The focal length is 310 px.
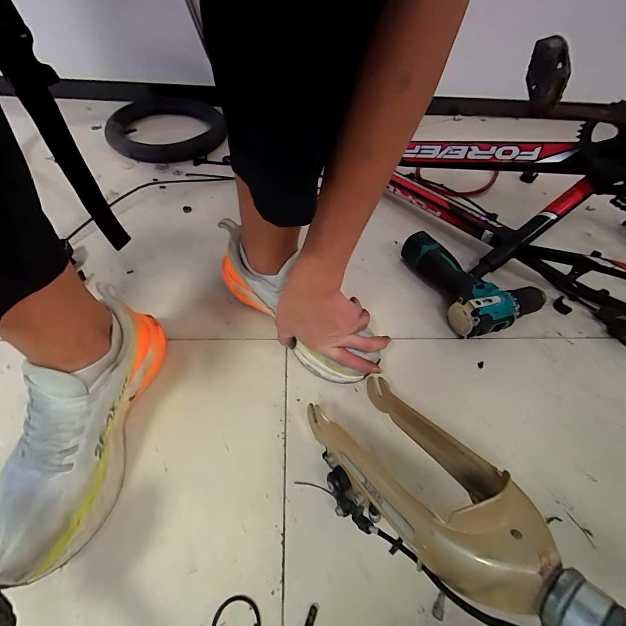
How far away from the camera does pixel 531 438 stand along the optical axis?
39.0cm

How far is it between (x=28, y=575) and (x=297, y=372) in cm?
30.6

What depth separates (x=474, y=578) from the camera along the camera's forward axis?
20.7 cm

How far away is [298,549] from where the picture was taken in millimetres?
319

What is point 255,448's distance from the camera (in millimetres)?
375

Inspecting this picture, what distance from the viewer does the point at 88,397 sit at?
30.0 centimetres

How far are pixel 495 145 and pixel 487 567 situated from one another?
2.137 ft

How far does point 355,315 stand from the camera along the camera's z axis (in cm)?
37.8

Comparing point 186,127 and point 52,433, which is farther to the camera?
point 186,127

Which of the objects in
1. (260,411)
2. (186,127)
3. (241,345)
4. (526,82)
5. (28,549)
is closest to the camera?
(28,549)

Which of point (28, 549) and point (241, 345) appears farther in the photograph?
point (241, 345)

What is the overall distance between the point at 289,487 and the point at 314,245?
266 mm

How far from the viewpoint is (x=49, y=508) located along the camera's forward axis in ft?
0.919

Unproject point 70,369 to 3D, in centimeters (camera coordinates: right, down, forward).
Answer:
(-22.1, 5.2, 28.7)

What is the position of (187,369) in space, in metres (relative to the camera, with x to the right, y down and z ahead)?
(-0.171, 0.078, 0.427)

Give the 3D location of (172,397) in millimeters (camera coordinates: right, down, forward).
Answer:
(-181, 109, 403)

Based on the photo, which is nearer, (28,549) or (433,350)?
(28,549)

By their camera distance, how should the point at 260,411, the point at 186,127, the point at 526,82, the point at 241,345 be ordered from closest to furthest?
the point at 260,411 < the point at 241,345 < the point at 526,82 < the point at 186,127

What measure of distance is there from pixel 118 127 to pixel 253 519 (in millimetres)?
885

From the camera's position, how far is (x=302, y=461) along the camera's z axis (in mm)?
366

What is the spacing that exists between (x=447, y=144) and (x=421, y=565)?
26.24 inches

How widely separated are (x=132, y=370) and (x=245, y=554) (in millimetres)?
231

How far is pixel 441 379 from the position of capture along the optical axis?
456 millimetres
